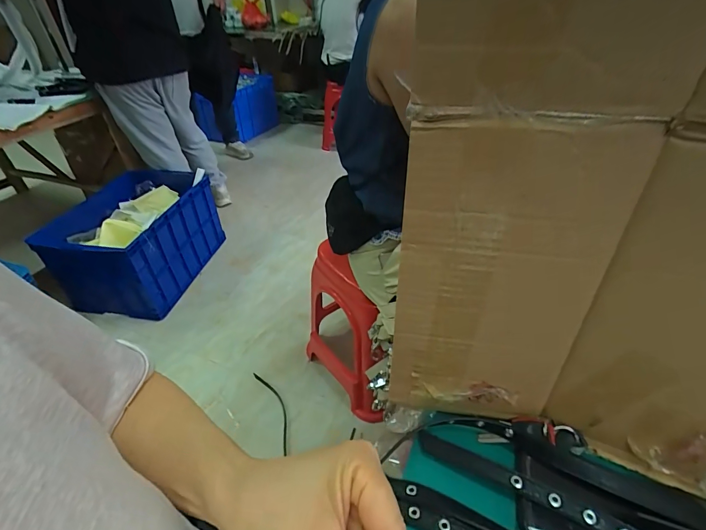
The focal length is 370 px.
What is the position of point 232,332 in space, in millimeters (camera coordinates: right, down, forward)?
(-463, 260, 1430)

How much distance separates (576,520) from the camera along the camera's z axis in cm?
33.0

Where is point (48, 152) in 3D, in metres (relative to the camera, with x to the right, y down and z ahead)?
(-1.500, -0.551, 1.842)

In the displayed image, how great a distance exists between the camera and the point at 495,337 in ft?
1.16

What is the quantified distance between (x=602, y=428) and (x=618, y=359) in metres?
0.09

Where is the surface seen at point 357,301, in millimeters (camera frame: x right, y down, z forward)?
(12, 95, 957)

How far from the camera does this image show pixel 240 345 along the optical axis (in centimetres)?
138.3

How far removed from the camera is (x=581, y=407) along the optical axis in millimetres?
372

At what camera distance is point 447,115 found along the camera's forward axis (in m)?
0.26

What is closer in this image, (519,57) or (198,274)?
(519,57)

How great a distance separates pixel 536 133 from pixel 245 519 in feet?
0.95

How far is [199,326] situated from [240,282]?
0.26 metres

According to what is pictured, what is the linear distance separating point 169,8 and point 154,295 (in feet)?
3.33

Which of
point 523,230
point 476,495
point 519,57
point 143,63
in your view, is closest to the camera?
point 519,57

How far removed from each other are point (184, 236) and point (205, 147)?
50.3cm

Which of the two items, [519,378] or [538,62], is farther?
[519,378]

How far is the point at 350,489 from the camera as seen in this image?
19.6 cm

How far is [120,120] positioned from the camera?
4.740 ft

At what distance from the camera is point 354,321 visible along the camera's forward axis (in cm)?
100.8

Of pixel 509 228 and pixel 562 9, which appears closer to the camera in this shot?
pixel 562 9

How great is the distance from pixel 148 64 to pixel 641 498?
5.444ft

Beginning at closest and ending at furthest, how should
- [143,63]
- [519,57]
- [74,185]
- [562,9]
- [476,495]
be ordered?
1. [562,9]
2. [519,57]
3. [476,495]
4. [143,63]
5. [74,185]

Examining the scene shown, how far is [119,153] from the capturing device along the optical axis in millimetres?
1604
